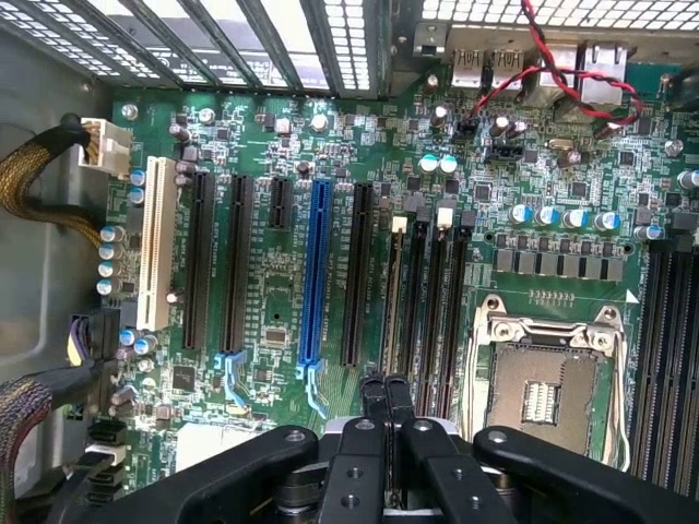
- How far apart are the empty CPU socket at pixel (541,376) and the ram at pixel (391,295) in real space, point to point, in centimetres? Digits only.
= 8
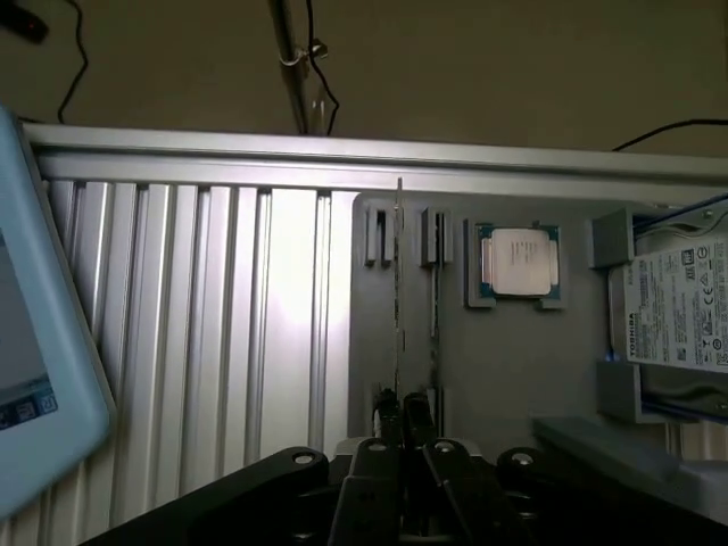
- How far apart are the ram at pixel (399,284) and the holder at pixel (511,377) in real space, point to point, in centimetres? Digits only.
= 9
